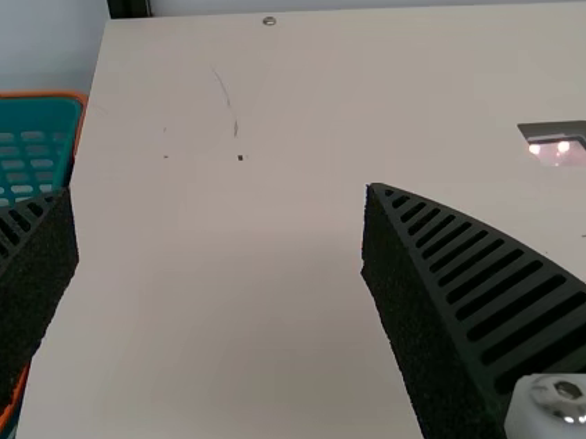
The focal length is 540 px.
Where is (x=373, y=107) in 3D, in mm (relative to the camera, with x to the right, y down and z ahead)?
(67, -95, 461)

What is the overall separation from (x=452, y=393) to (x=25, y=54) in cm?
66.5

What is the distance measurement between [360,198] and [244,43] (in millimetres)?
220

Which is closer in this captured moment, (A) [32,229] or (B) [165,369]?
(A) [32,229]

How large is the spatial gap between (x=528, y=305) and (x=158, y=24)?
52.2 centimetres

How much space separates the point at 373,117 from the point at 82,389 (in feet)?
0.99

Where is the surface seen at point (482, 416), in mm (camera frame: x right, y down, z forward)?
(26, 27, 77)

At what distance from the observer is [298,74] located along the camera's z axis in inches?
19.21

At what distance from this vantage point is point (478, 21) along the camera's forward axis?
0.56 metres

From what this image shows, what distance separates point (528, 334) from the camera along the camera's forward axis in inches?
3.48

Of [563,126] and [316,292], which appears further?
[563,126]

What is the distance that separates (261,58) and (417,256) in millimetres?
428

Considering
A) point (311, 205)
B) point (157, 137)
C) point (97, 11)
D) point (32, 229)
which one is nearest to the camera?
point (32, 229)

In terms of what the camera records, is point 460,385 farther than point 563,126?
No

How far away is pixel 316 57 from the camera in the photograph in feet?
1.66

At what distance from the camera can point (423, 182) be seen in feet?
1.34

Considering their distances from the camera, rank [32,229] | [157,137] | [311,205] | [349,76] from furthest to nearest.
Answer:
[349,76], [157,137], [311,205], [32,229]

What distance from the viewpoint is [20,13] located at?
573 millimetres

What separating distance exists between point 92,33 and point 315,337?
1.544ft

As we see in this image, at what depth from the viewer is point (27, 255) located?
0.11 metres

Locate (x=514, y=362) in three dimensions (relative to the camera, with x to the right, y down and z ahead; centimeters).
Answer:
(3.2, 2.1, 8.3)

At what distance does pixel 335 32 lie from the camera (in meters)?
0.53

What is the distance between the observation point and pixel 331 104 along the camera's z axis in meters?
0.46
